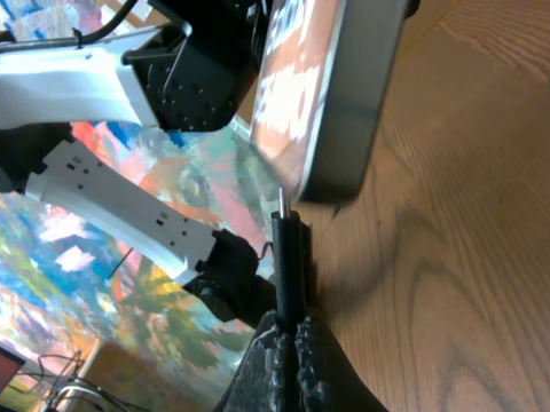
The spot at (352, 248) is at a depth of 520 millimeters.
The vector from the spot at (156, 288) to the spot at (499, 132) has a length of 1205 millimeters.
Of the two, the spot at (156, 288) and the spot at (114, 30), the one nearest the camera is the spot at (114, 30).
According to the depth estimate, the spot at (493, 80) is 494 millimeters from the camera.
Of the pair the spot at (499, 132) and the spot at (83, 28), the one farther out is the spot at (83, 28).
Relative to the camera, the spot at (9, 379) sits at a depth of 1310 millimeters.
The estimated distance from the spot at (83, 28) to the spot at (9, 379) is 1216 millimeters.
